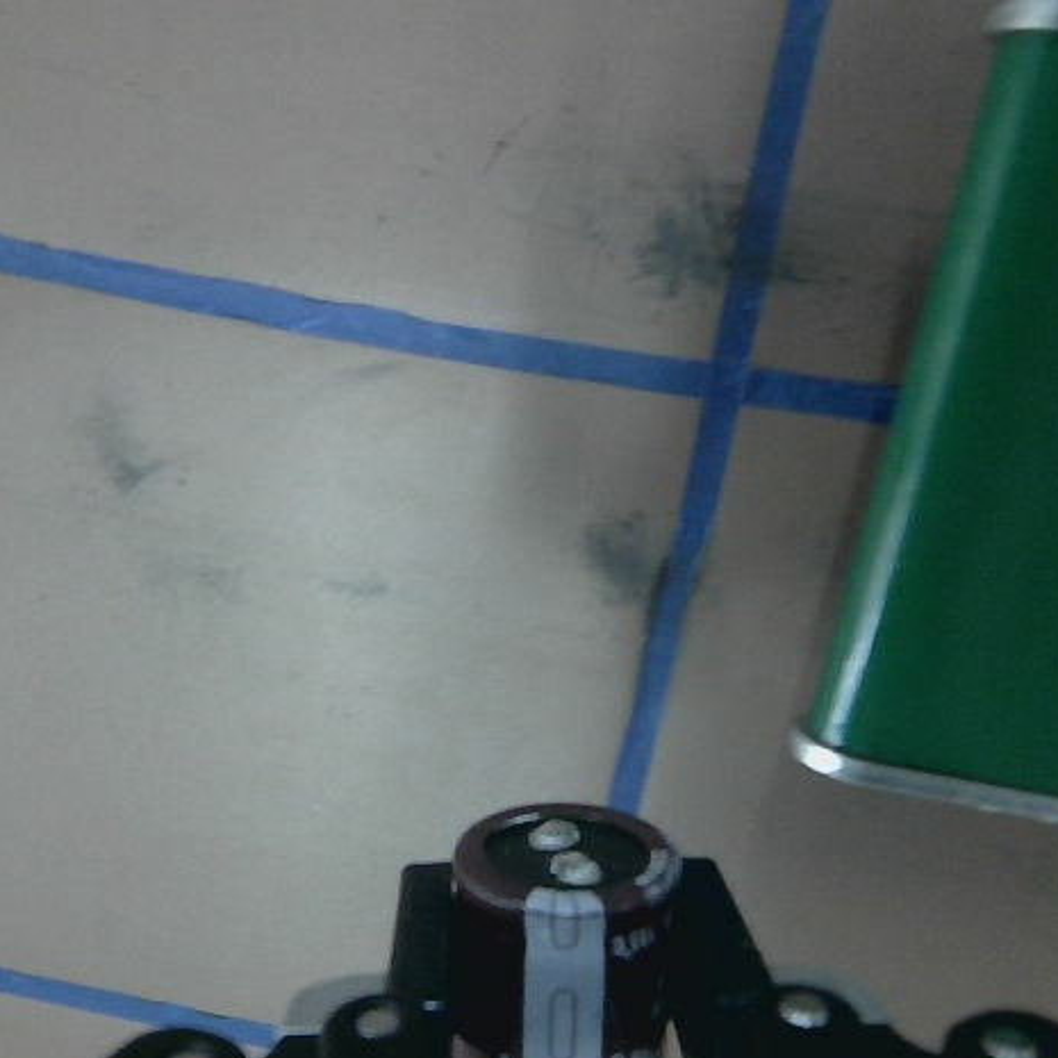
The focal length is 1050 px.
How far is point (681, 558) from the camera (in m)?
0.299
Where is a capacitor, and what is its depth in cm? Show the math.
Location: (563, 886)
Opposite edges: (451, 947), (665, 947)
Apparent span = 665 − 451 = 214 px
Actual span ≈ 2.6 cm
Depth = focal length × actual span ÷ apparent span = 1050 × 2.6 ÷ 214 = 12.8 cm
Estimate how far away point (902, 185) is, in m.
0.269
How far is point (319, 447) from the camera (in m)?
0.302
